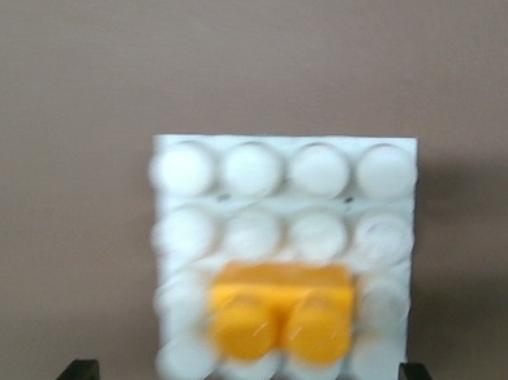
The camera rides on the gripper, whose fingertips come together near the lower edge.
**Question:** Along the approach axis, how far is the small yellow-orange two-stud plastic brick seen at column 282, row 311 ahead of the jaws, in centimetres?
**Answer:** 5.6 centimetres in the pointing direction.

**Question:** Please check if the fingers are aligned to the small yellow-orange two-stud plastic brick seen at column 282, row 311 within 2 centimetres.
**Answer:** yes

